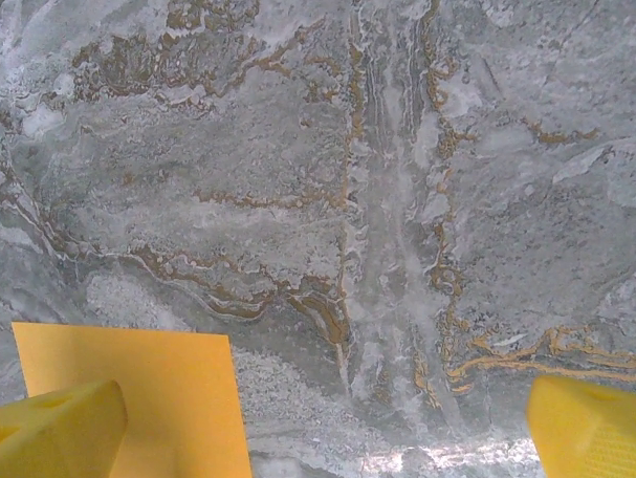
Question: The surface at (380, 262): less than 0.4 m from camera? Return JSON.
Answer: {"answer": true}

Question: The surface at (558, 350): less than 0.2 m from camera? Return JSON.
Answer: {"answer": true}

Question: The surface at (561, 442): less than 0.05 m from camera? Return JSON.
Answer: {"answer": false}

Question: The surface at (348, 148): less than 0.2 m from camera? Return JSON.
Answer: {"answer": true}

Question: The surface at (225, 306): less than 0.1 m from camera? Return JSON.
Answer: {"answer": false}

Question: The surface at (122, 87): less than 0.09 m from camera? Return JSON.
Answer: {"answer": false}

